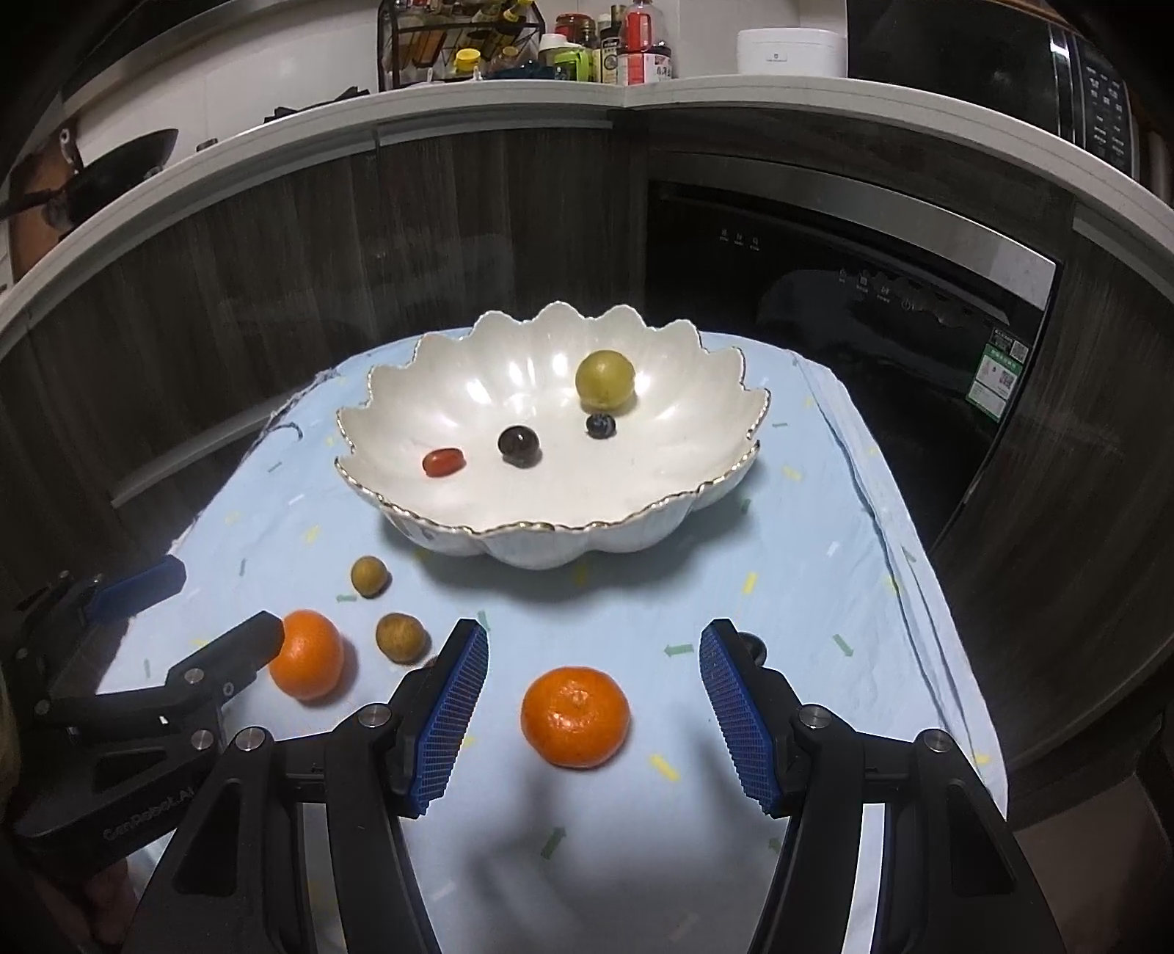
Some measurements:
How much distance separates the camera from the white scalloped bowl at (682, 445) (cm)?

32.2 cm

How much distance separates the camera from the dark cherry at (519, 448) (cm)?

30.6 cm

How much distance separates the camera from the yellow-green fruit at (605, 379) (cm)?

33.8 cm

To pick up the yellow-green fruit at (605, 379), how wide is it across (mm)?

47 mm

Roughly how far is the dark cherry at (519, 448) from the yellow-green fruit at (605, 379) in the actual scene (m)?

0.090 m

